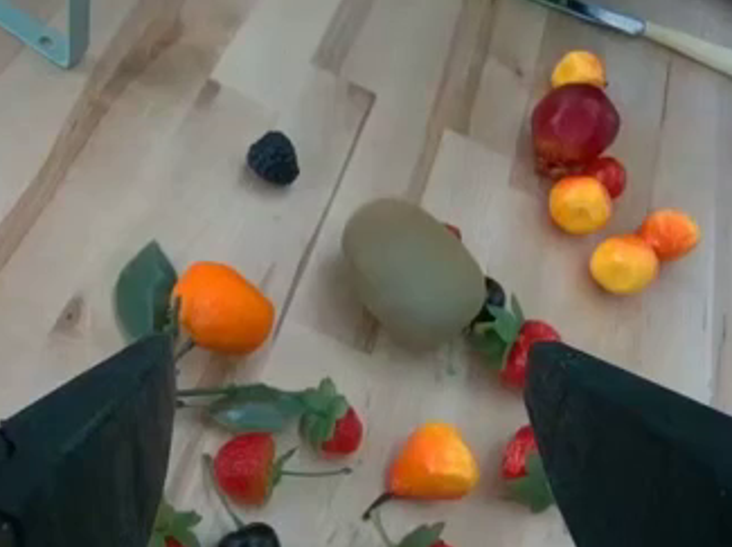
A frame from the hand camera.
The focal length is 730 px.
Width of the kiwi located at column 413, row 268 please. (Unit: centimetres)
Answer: I'd put it at 7 centimetres.
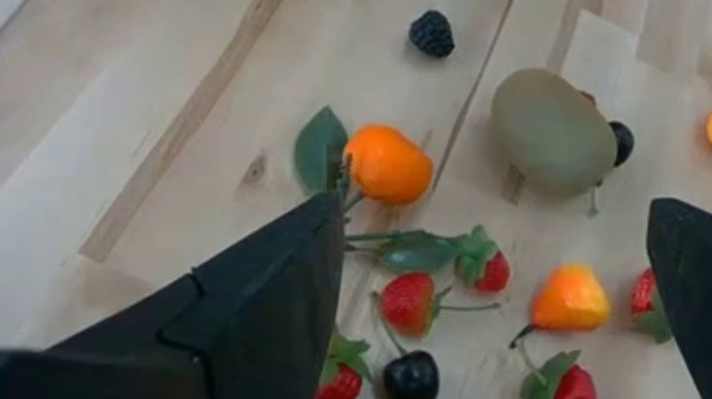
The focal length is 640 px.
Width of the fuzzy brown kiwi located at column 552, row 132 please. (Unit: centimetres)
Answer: I'd put it at 7 centimetres.
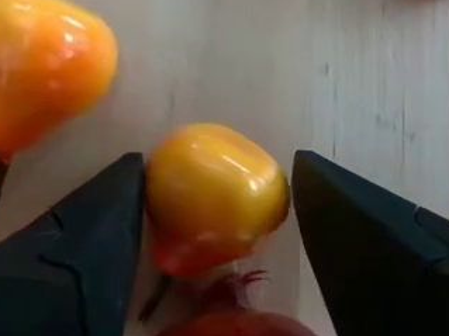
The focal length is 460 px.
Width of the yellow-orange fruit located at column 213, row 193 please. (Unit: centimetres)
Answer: I'd put it at 3 centimetres.
